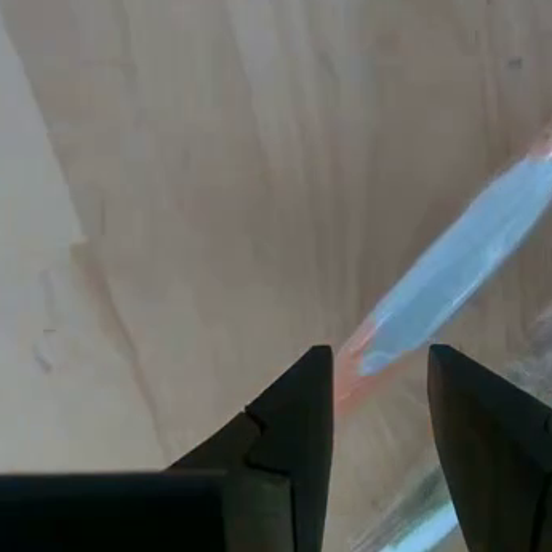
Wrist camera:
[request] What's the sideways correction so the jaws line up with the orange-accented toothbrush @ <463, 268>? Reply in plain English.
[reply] For the fingers to line up with the orange-accented toothbrush @ <463, 268>, the hand should shift 20 millimetres to the right.
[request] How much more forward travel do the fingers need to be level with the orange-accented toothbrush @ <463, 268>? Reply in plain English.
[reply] In the gripper's forward direction, the gap from the tips to the orange-accented toothbrush @ <463, 268> measures 14 millimetres.
